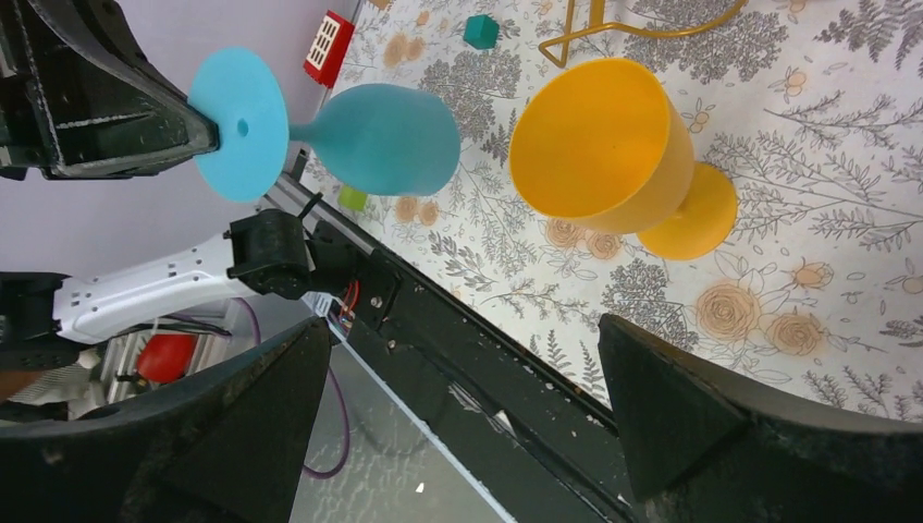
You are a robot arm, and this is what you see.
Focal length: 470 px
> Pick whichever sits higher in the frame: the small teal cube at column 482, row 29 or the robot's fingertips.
In the frame, the small teal cube at column 482, row 29 appears higher than the robot's fingertips.
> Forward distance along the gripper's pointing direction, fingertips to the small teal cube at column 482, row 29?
Ignoring sideways offset, the small teal cube at column 482, row 29 is ahead of the fingertips along the approach axis by 415 millimetres.
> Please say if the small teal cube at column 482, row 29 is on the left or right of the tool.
The small teal cube at column 482, row 29 lies to the gripper's right.
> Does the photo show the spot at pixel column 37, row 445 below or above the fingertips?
The spot at pixel column 37, row 445 appears below the fingertips in the photo.
